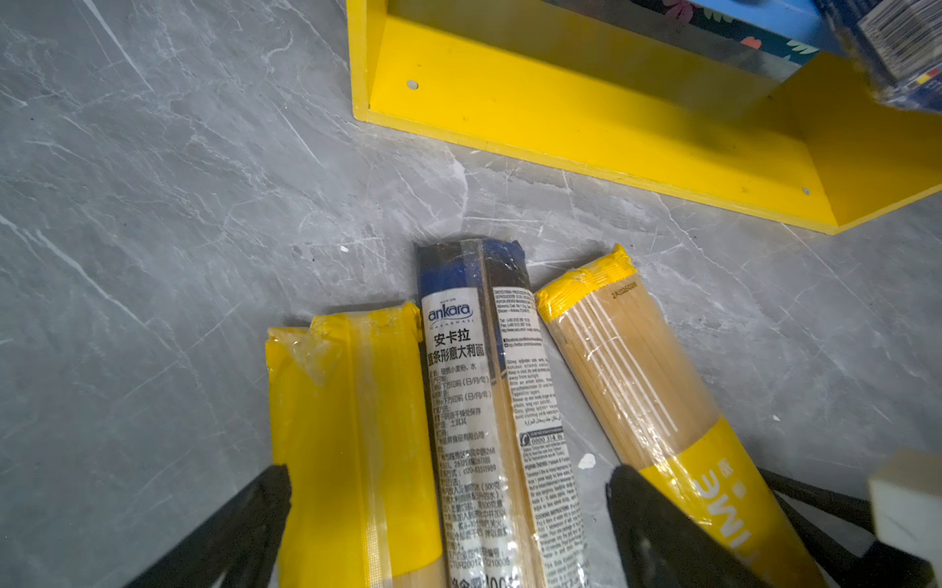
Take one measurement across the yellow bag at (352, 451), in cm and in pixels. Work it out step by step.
True span ≈ 7.9 cm
Edge pixels: (274, 459), (429, 444)
Span in the image = √((429 - 274)² + (459 - 444)²) = 156 px
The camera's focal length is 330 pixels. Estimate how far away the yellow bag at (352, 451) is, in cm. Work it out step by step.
Distance = focal length × true span / span in the image = 330 × 7.9 / 156 = 16.7 cm
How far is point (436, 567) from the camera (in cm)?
16.3
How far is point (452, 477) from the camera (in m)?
0.177
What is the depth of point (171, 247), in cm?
20.6
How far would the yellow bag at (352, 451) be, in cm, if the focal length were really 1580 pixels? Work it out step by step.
Distance = focal length × true span / span in the image = 1580 × 7.9 / 156 = 80.0 cm
